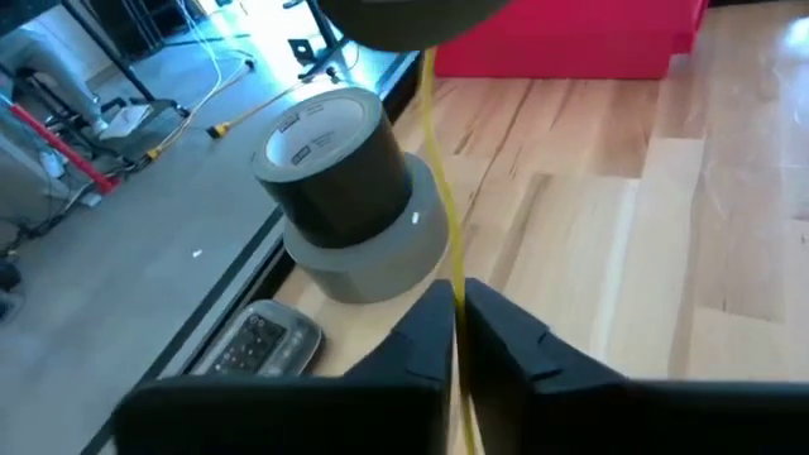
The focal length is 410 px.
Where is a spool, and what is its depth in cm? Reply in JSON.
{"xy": [330, 169], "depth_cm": 26.4}
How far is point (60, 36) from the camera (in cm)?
299.7
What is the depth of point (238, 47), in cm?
361.4
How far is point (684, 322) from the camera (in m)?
0.254
